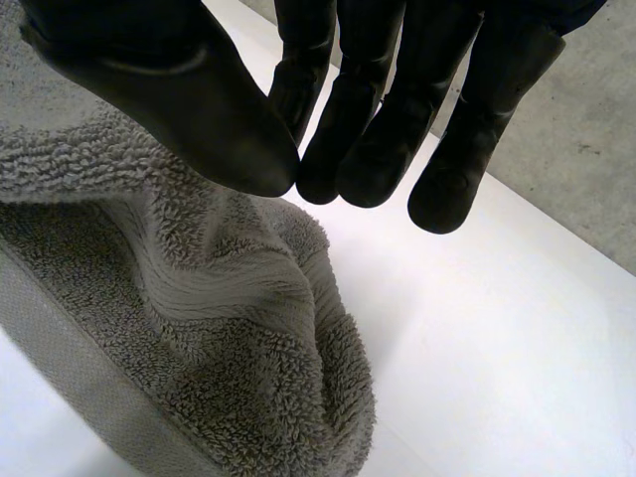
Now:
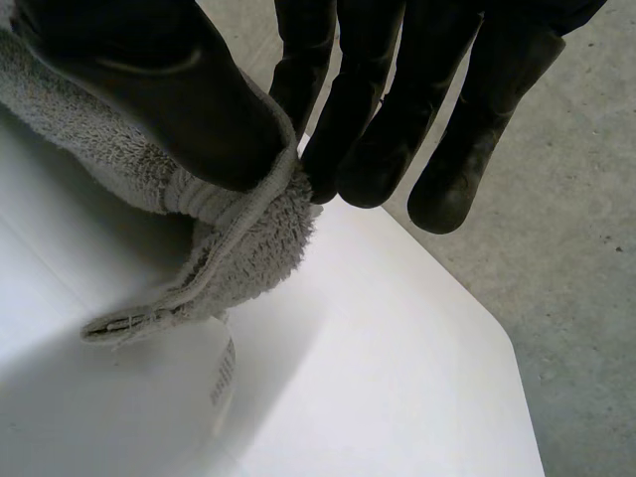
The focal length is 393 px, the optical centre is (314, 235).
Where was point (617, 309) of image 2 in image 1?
out of view
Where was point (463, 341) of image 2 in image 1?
[613, 314]
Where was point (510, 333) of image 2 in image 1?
out of view
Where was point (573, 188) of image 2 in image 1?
out of view
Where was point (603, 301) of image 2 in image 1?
out of view
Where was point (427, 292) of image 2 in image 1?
[561, 263]
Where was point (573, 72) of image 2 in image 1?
out of view
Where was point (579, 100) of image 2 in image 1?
out of view
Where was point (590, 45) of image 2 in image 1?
out of view
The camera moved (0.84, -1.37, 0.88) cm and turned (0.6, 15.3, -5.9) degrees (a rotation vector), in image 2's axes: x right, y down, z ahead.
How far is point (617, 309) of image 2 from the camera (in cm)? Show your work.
Match in image 1: out of view, so can't triangulate
Depth by eye ≈ 60.8 cm
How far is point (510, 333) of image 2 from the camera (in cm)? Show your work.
Match in image 1: out of view, so can't triangulate
Depth by eye ≈ 67.5 cm
